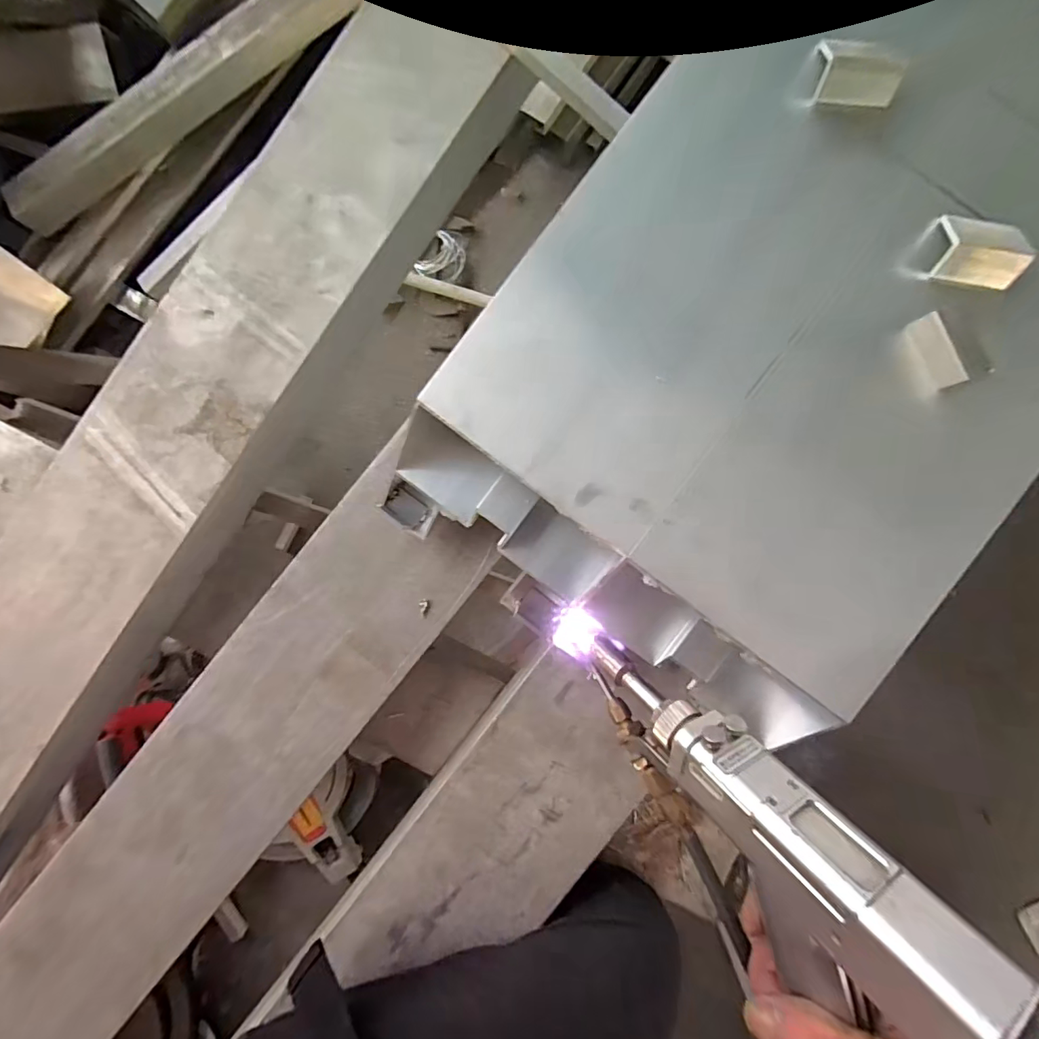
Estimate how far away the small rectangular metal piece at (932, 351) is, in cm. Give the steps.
Edges: (917, 319), (951, 388)
Actual size ≈ 4.2 cm
Size in the image = sqrt((951 - 917)^2 + (388 - 319)^2) = 77 px
Focal length ≈ 510 px
Distance from the camera = focal length * actual size / size in the image = 510 * 4.2 / 77 = 27.8 cm
